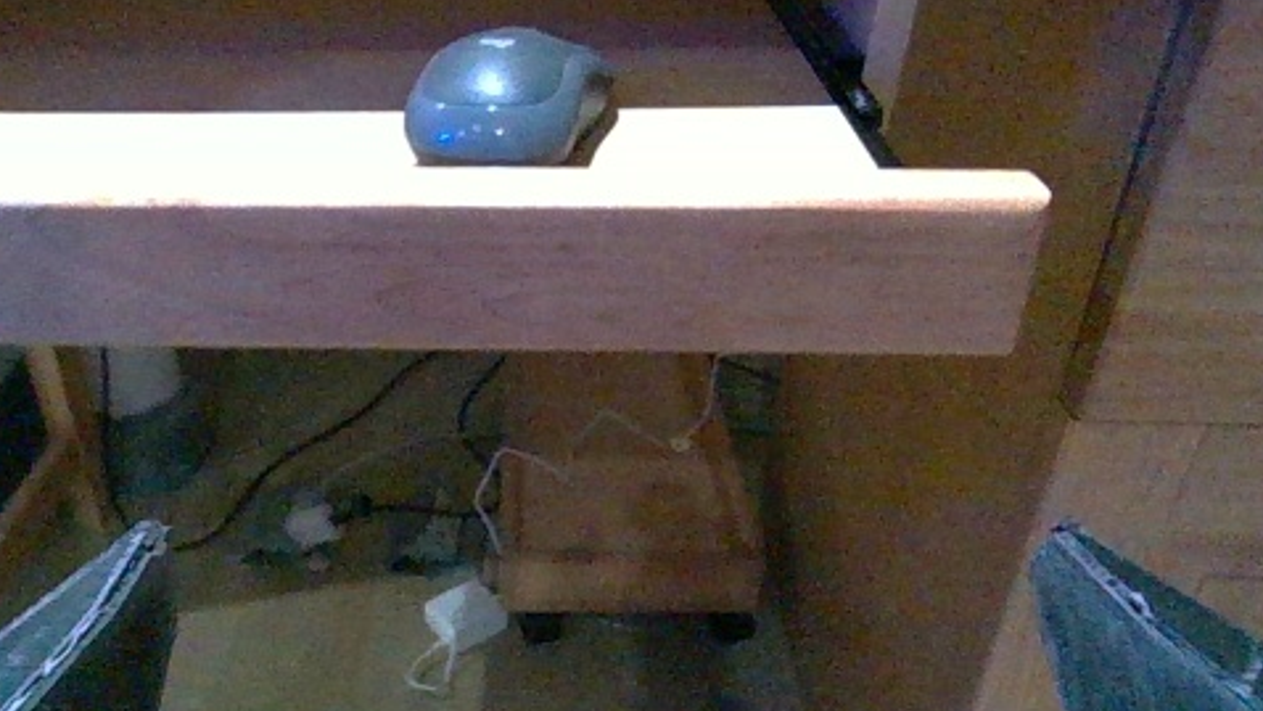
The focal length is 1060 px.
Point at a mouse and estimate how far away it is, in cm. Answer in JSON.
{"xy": [505, 93], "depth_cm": 30.6}
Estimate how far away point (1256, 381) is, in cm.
44.3
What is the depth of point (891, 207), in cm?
26.1
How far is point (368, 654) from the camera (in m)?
1.12
